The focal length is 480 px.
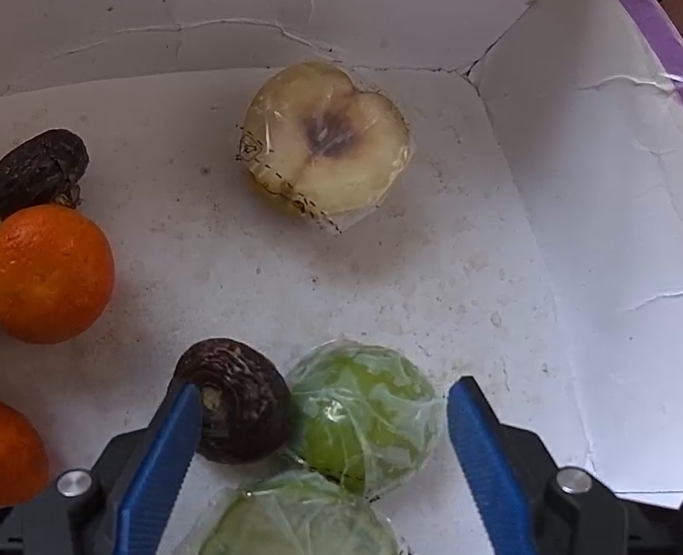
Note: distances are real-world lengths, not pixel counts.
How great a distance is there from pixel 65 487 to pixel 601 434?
0.23 metres

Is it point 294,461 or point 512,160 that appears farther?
point 512,160

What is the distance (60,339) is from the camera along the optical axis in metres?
0.13

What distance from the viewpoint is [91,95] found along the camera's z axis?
173 millimetres

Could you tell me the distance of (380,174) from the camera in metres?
0.17

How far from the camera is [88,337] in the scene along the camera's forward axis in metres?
0.15

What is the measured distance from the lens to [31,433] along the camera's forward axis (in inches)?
4.66

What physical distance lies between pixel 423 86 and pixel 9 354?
0.22 m

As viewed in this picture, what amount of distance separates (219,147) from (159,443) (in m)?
0.13

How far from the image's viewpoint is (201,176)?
18.1 cm

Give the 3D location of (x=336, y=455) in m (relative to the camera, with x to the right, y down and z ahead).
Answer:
(-0.001, 0.055, 0.141)

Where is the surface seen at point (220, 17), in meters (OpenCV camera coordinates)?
(-0.048, -0.104, 0.167)

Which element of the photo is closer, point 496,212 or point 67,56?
point 67,56

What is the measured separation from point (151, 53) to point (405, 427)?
17.4cm

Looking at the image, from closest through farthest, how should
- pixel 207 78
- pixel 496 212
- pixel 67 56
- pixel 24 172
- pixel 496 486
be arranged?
pixel 496 486, pixel 24 172, pixel 67 56, pixel 207 78, pixel 496 212

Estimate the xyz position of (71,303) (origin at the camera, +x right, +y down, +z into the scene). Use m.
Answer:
(-0.078, 0.008, 0.124)

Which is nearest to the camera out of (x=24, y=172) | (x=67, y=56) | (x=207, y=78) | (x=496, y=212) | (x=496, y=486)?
(x=496, y=486)

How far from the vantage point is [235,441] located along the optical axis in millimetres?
136

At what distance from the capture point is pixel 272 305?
0.18m

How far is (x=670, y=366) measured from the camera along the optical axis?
0.17 meters

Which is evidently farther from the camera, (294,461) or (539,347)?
(539,347)
